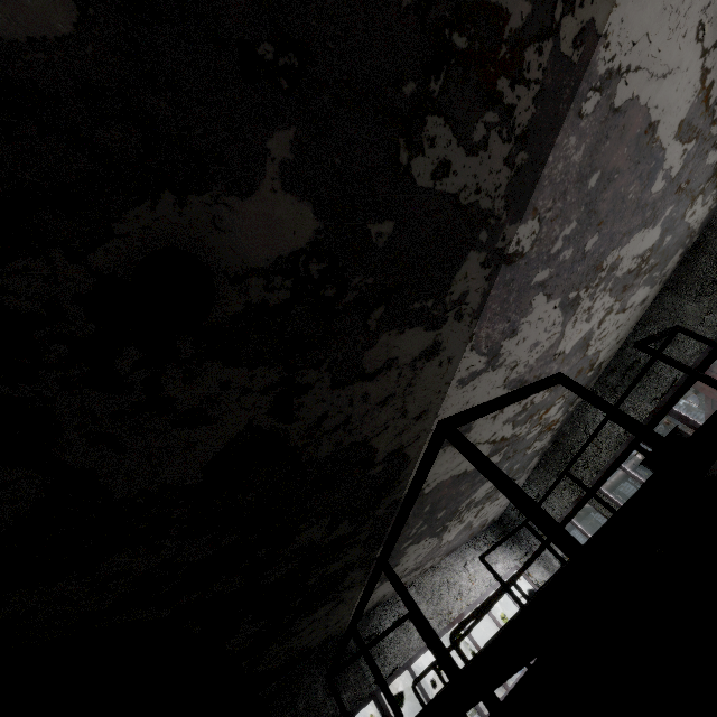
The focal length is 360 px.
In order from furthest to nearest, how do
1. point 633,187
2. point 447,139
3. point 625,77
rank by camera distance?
point 633,187, point 625,77, point 447,139

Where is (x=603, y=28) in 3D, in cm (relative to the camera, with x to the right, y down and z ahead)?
(262, -352, 383)

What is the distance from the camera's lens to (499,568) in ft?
50.6

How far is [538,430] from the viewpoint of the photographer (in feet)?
39.7

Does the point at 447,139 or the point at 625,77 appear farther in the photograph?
the point at 625,77

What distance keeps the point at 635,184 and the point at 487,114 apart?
4.40 meters

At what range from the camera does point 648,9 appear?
4.05m

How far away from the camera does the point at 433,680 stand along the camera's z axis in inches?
607

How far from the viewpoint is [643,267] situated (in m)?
8.86

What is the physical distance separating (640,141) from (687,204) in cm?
411

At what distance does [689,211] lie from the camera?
8484mm

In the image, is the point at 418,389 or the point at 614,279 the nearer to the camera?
the point at 418,389

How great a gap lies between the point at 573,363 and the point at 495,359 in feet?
14.9

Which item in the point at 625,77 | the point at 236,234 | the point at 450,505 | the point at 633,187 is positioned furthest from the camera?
the point at 450,505

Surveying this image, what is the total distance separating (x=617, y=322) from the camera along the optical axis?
10250 mm

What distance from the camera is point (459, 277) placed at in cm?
485

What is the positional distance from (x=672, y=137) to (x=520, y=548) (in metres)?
16.4

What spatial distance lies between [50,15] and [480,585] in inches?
715

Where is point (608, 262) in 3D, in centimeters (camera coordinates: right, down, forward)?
(522, -200, 747)

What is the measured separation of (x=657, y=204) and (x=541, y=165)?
462 cm

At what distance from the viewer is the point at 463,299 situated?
17.0 ft

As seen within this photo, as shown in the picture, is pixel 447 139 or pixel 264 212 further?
pixel 447 139

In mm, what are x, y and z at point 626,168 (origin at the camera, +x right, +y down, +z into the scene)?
(4298, -3042, 5742)
